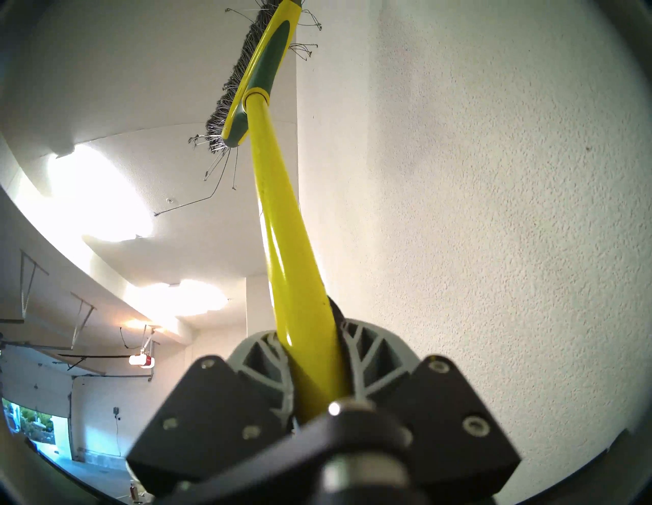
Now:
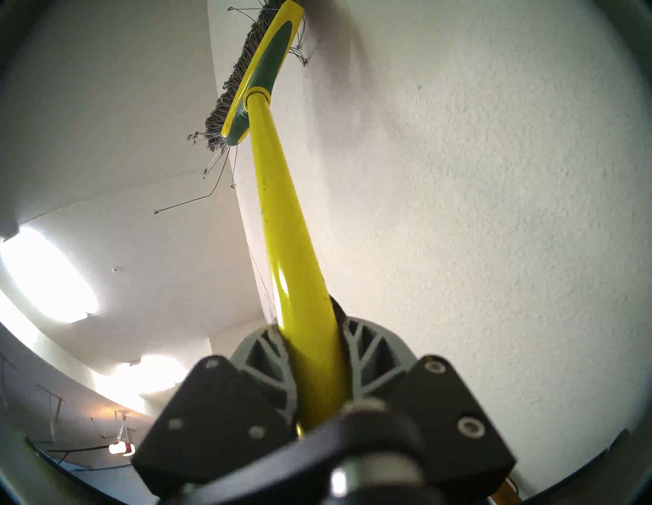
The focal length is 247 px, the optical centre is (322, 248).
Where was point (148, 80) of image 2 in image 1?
[224, 14]
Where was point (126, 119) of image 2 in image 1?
[196, 53]
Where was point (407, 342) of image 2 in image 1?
hidden
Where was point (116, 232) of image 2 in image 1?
[174, 165]
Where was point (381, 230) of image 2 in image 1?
[456, 287]
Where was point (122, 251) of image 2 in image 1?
[178, 184]
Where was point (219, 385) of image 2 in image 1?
on the gripper
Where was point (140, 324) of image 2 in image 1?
[186, 253]
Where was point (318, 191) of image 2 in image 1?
[388, 194]
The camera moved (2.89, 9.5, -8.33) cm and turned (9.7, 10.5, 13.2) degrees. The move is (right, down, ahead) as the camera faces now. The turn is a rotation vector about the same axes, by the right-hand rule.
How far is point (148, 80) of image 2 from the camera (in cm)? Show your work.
Match in image 1: (224, 14)
Lens distortion: too large to triangulate
Depth by eye ≈ 138.2 cm
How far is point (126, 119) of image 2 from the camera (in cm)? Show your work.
Match in image 1: (196, 53)
Lens distortion: too large to triangulate
Depth by eye ≈ 146.9 cm
